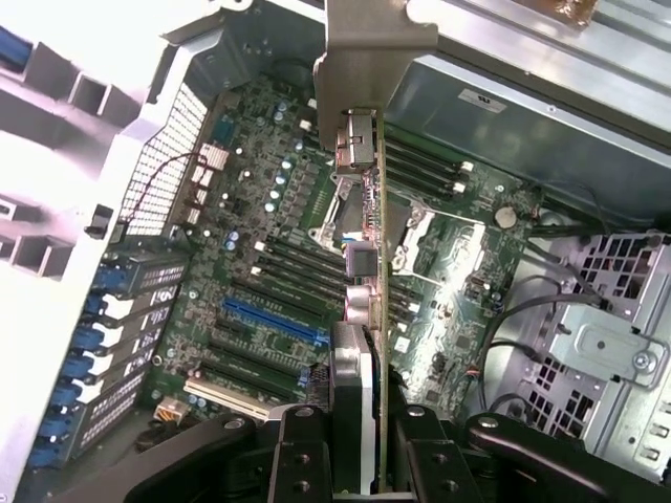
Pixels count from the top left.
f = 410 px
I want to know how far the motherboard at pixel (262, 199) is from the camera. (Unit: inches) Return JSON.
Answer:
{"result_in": 14.8}
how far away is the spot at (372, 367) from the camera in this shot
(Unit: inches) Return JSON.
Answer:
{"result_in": 4.6}
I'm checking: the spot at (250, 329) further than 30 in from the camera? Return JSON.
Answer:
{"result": false}
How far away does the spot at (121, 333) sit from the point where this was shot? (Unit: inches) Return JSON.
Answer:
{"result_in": 11.3}
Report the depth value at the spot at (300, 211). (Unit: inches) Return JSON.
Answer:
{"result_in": 14.7}
